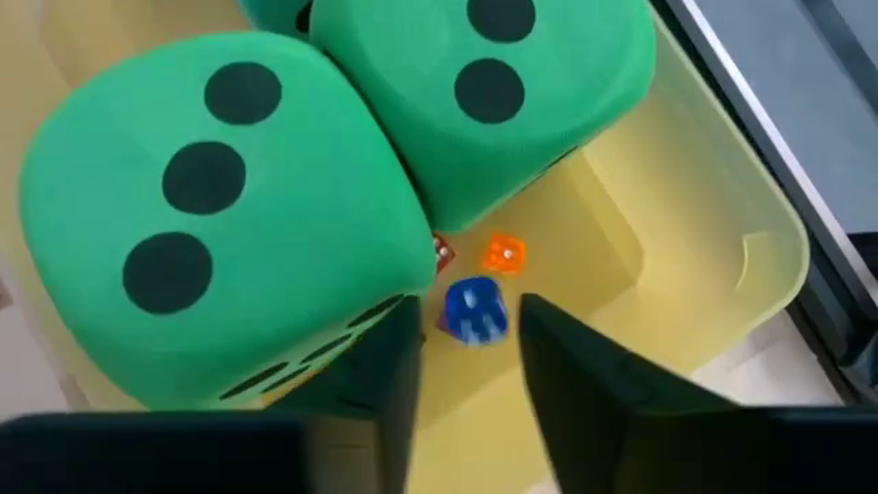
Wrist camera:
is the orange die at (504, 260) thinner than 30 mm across yes
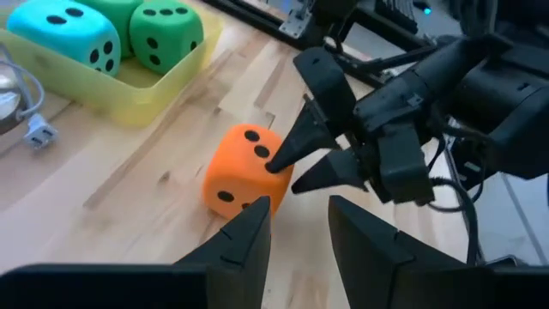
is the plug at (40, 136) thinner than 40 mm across yes
